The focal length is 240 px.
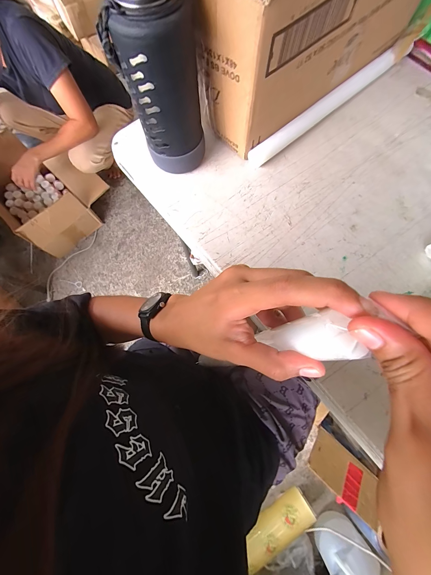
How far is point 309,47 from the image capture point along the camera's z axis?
0.335 meters

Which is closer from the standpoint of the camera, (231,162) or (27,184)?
(231,162)

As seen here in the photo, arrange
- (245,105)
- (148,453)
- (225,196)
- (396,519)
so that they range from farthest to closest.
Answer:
(225,196) → (245,105) → (148,453) → (396,519)

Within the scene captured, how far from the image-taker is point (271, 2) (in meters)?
0.243

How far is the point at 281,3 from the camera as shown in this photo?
0.818 feet

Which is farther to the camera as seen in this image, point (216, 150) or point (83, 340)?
point (216, 150)

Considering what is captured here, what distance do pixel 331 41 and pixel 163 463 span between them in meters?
0.583

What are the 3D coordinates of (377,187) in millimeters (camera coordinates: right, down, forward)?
(285, -175, 427)

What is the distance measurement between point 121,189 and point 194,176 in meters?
1.009

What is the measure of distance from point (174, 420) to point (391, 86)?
732 mm

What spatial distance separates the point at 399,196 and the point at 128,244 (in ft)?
3.552

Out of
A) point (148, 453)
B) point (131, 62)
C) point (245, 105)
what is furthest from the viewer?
point (245, 105)

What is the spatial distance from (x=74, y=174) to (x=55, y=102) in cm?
32.3

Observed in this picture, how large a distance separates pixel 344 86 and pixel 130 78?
1.359 feet

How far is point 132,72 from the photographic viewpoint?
0.924 ft

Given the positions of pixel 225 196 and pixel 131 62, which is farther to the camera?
pixel 225 196

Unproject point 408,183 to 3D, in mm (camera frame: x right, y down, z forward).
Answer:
(338, -183, 428)

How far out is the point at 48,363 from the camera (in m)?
0.224

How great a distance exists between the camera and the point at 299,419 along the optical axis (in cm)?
46.9

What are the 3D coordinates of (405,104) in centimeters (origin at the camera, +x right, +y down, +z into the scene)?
(38.0, -36.5, 48.6)

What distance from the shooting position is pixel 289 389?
0.481 metres

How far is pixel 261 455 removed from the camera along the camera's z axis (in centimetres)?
42.4

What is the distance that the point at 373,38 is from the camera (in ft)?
1.404
